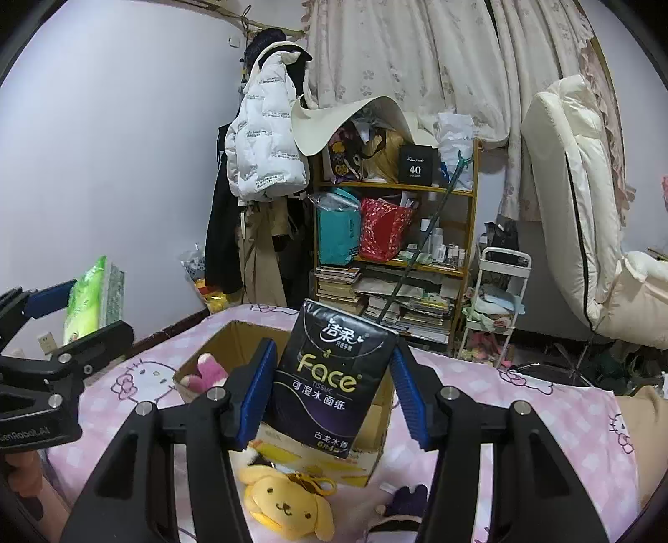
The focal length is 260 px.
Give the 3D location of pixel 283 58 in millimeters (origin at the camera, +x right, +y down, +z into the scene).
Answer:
(-231, -1017, 857)

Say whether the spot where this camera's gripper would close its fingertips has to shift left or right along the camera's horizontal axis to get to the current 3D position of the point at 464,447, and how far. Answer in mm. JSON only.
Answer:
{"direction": "right", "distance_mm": 34}

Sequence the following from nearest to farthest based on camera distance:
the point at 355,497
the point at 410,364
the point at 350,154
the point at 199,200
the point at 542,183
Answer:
1. the point at 410,364
2. the point at 355,497
3. the point at 542,183
4. the point at 350,154
5. the point at 199,200

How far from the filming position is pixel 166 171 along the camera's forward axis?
0.979 m

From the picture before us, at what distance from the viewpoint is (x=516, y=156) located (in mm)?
808

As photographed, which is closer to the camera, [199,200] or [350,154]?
[350,154]

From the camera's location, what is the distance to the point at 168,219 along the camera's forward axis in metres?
1.049

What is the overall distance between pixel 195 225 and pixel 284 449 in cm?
125.1

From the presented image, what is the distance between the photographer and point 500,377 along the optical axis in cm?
40.3

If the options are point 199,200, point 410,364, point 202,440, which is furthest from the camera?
point 199,200

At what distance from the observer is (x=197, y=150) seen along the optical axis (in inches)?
42.90

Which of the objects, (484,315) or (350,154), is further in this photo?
(350,154)

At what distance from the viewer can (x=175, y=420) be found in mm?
63

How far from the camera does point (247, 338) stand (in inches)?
14.64

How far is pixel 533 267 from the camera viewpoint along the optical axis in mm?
998

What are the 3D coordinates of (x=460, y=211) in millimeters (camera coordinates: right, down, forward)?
(607, -316, 1096)

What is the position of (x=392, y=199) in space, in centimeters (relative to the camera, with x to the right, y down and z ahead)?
(24.5, -32.2, 101.5)

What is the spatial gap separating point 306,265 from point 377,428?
41.60 inches

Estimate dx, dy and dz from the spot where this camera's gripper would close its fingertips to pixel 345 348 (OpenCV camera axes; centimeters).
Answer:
(0.4, -0.6, -2.2)

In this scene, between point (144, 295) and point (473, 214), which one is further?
point (144, 295)

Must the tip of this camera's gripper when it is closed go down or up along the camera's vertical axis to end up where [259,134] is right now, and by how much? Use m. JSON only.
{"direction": "up", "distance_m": 0.560}

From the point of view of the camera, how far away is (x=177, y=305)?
119.5cm

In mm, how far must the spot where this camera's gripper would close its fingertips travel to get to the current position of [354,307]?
1084

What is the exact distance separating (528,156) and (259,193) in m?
1.135

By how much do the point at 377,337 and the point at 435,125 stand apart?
1251 mm

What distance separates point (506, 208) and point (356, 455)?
1.126 m

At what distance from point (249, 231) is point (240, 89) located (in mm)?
954
